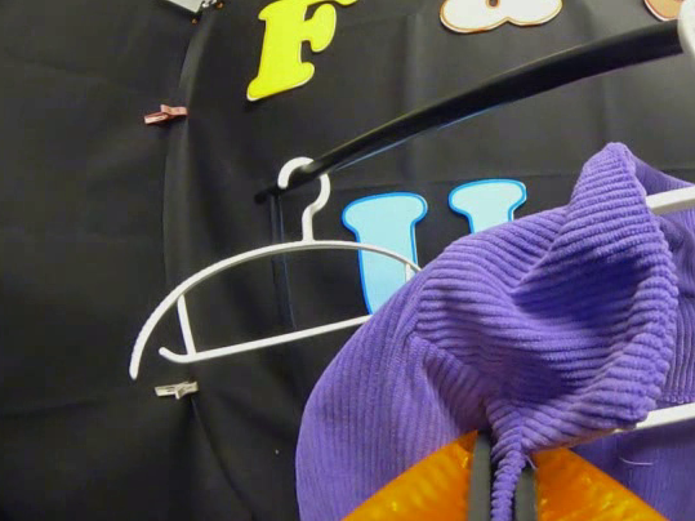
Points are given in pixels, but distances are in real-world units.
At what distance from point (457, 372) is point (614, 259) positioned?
63 millimetres

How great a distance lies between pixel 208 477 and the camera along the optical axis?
3.025ft

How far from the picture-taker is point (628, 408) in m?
0.08

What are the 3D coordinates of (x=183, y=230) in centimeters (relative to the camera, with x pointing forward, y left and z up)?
(95.3, 40.8, 7.4)

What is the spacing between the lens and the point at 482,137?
2.090ft

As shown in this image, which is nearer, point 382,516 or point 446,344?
point 382,516

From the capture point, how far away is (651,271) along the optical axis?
82mm

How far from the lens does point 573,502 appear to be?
0.259ft

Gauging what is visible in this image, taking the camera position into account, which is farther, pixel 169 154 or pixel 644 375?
pixel 169 154

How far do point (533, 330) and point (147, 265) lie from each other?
98.8 centimetres

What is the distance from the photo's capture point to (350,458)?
0.14 m

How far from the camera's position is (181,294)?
335 mm

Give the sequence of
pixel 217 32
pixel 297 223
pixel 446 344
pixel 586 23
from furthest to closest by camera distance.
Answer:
pixel 217 32, pixel 297 223, pixel 586 23, pixel 446 344

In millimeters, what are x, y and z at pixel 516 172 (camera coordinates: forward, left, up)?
(613, -268, 165)

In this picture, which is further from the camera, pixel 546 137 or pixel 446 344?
pixel 546 137

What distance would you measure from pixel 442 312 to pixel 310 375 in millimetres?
784

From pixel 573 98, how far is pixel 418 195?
1.071 ft

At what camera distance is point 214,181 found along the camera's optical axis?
3.008 ft

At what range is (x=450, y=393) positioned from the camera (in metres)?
0.13

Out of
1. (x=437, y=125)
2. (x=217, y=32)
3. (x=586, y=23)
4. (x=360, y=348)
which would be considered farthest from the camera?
(x=217, y=32)

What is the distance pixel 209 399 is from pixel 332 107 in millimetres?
834

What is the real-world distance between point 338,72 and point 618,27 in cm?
54.8

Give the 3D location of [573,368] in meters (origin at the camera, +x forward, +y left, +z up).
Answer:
(0.093, -0.057, -0.034)
